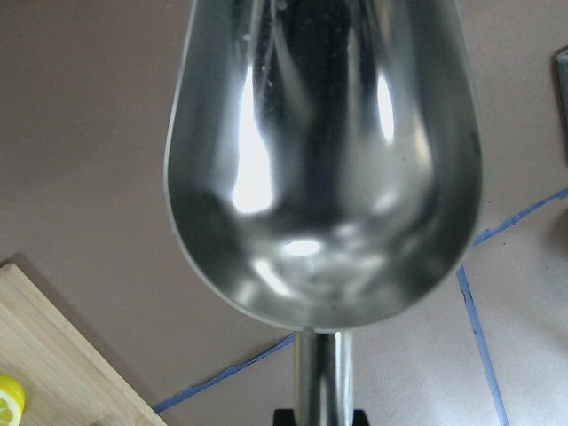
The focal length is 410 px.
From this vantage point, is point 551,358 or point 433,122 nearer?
point 433,122

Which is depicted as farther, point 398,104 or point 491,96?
point 491,96

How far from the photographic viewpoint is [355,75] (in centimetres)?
11.1

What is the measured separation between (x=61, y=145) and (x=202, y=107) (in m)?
0.238

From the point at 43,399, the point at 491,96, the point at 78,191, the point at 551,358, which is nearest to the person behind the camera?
the point at 78,191

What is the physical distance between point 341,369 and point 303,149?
0.182ft

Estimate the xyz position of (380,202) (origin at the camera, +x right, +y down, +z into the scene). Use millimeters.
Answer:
(24, -2, 105)

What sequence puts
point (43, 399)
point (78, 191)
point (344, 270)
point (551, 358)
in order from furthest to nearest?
point (551, 358), point (43, 399), point (78, 191), point (344, 270)

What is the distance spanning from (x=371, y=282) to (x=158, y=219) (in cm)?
27.3

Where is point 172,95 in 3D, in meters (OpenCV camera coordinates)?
(-0.086, -0.088, 0.312)

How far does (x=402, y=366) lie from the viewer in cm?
45.1

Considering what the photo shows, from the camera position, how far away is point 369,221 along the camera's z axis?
0.104 meters

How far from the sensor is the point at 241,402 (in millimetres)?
414

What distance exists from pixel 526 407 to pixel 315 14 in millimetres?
598

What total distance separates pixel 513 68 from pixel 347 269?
0.369 metres

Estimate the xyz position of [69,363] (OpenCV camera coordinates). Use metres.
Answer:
(-0.179, 0.126, 0.340)

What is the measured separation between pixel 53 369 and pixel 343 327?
0.342 metres

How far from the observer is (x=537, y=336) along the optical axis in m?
0.491

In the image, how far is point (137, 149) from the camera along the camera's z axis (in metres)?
0.318

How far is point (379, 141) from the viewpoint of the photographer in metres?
0.108

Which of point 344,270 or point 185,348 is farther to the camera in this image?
point 185,348

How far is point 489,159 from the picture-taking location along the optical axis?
39.9 cm

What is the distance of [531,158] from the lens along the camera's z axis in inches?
16.17
